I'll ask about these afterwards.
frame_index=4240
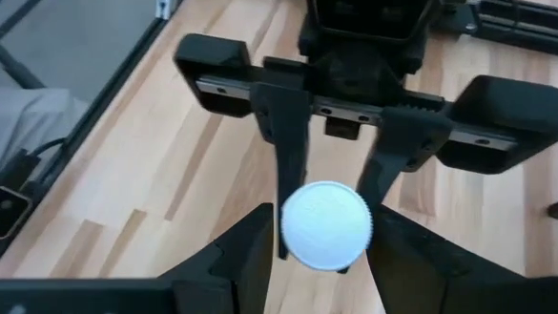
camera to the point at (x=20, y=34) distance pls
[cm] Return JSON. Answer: {"value_cm": 158.9}
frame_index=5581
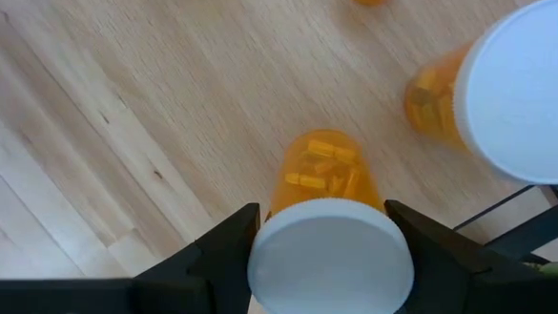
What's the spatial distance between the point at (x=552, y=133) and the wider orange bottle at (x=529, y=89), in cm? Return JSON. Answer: {"value_cm": 1.2}
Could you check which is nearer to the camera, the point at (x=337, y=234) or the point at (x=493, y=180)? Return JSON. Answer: {"value": "point at (x=337, y=234)"}
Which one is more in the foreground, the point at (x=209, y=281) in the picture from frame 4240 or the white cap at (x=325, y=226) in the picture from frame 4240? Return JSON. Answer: {"value": "point at (x=209, y=281) in the picture from frame 4240"}
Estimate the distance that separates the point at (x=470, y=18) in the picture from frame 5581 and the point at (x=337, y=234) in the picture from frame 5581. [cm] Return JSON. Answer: {"value_cm": 11.6}
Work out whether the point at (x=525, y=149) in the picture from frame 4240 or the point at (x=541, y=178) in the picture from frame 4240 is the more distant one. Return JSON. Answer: {"value": "point at (x=541, y=178) in the picture from frame 4240"}
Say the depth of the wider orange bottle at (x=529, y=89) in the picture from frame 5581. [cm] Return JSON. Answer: {"value_cm": 7.2}
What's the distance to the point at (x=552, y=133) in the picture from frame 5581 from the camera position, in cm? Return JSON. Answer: {"value_cm": 7.2}
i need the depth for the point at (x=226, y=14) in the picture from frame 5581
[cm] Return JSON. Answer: {"value_cm": 14.3}
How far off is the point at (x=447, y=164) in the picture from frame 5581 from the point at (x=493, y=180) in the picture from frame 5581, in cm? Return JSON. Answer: {"value_cm": 2.3}
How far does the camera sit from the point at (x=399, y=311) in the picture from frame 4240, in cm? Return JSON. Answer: {"value_cm": 7.5}
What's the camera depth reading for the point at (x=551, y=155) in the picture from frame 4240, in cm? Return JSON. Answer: {"value_cm": 34.9}
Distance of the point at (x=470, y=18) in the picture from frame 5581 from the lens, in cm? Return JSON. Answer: {"value_cm": 13.1}
